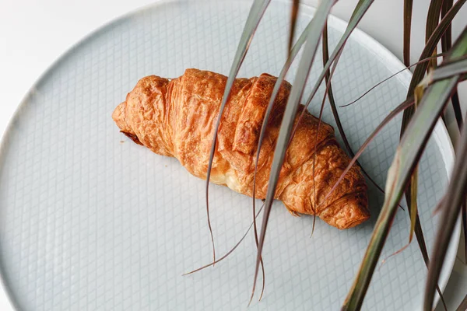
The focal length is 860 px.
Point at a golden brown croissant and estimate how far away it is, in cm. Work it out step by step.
Pixel: (238, 139)
Opposite edges: (131, 92), (366, 200)
Apparent size = sqrt((366 - 131)^2 + (200 - 92)^2) = 259 px
Actual size: about 14.5 cm
Distance from the camera = focal length * actual size / apparent size = 860 * 14.5 / 259 = 48.1 cm
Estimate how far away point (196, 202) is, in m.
0.513
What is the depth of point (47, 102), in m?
0.547
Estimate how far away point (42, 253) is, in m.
0.504
